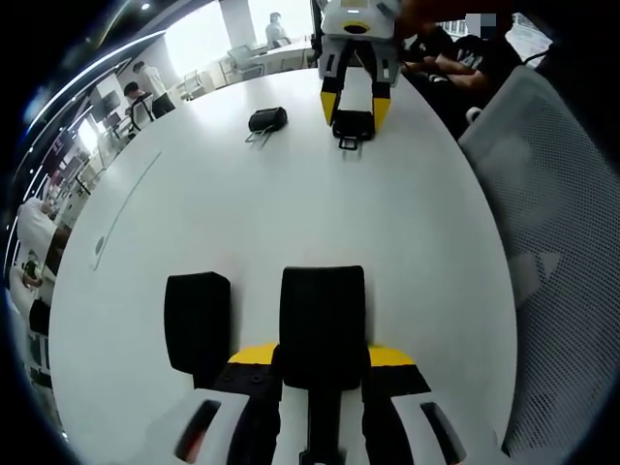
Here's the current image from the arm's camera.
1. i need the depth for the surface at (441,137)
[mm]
About 232 mm
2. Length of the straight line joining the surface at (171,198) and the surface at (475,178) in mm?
About 401 mm
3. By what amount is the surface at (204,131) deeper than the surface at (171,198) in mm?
About 91 mm
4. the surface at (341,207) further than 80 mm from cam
Yes
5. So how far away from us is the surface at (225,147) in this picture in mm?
About 266 mm
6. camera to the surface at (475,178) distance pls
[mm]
About 188 mm
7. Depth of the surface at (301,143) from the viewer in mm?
About 241 mm
